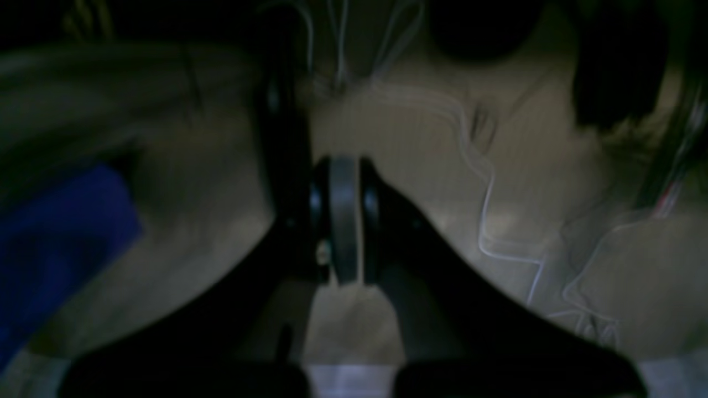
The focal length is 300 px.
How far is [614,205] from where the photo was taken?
19.3 cm

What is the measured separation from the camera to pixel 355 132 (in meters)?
0.168

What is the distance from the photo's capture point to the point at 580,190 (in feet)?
0.615
